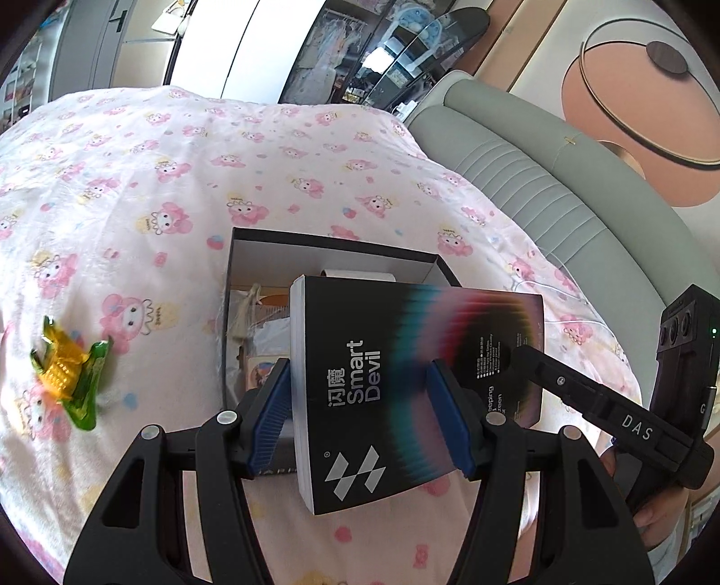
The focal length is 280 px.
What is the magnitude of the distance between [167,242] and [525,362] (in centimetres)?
44.2

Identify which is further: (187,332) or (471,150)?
(471,150)

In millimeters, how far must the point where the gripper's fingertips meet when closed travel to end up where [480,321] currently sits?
71

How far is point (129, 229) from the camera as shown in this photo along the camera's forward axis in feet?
0.998

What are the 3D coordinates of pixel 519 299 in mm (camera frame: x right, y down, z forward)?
(106, 4, 161)

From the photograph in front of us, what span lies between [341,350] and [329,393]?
0.057 feet

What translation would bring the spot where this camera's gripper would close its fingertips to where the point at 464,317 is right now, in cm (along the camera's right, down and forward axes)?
(5.5, -2.2, 0.5)

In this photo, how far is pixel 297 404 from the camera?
10.2 centimetres

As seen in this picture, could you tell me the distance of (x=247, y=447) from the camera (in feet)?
0.215

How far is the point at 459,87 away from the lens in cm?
98.9

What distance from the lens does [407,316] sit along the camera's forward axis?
119 millimetres

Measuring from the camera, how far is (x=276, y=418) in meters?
0.087

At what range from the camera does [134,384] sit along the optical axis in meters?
0.196

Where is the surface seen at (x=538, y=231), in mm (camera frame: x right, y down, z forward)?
(498, -171, 637)

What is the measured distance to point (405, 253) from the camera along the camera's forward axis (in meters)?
0.387

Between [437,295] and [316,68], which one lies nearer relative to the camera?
[437,295]

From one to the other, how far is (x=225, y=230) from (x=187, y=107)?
2.073 feet

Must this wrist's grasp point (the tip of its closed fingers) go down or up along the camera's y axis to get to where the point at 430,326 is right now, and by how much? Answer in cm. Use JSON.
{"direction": "up", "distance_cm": 1.9}

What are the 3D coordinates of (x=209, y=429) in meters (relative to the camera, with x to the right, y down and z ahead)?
(-0.044, 0.041, 0.066)

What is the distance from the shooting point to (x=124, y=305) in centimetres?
24.0

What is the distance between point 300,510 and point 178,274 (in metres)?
0.314

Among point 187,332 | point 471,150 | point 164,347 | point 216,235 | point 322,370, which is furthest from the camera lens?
point 471,150

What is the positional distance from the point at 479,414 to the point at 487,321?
3.09 inches

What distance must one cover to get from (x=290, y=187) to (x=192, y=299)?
0.367 metres

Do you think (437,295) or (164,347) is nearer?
(437,295)

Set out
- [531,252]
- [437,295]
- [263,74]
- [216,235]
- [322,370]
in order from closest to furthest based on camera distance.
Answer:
[322,370], [437,295], [216,235], [531,252], [263,74]

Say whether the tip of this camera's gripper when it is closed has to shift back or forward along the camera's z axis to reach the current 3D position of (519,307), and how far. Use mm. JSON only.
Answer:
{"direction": "forward", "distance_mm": 30}
